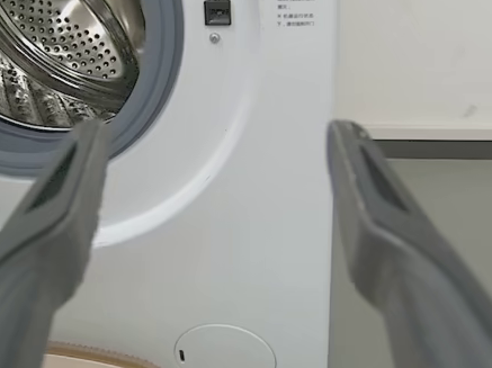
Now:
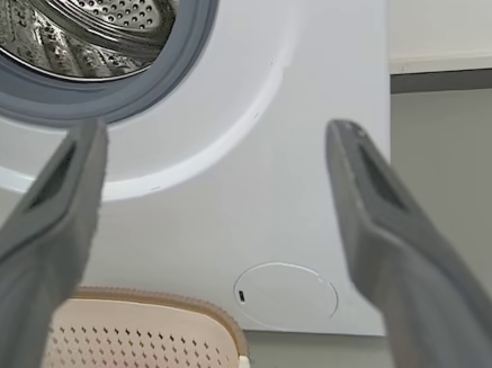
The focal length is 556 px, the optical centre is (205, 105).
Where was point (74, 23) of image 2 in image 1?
[38, 67]
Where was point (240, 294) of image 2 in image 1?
[180, 353]
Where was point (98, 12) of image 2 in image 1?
[63, 59]
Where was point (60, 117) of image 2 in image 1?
[15, 165]
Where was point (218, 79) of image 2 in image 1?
[174, 140]
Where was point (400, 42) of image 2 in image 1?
[352, 109]
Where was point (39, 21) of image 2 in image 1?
[3, 64]
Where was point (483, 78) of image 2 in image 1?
[428, 148]
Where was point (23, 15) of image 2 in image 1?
out of view
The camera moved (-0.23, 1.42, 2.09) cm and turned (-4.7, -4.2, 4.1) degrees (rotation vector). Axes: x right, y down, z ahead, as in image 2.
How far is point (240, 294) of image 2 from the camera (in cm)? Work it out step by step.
Match in image 1: (180, 353)
Lens distortion: small
Without the rotation = (180, 353) rotated by (4.7, 4.2, -4.1) degrees = (237, 300)
Disparity in y = 300 - 294 = 6 px, too small to triangulate
Depth by eye ≈ 63.0 cm
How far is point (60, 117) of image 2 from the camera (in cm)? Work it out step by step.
Match in image 1: (15, 165)
Lens distortion: small
Without the rotation = (15, 165) rotated by (4.7, 4.2, -4.1) degrees = (63, 130)
Disparity in y = 130 - 117 = 13 px
Pixels from centre = 130 - 105 = 25 px
Depth = (focal length · move down - pixels from centre · move ahead) / disparity = (556 · 1.42 - 25 · 2.09) / 13 = (789.52 - 52.25) / 13 = 737.27 / 13 = 56.7 cm
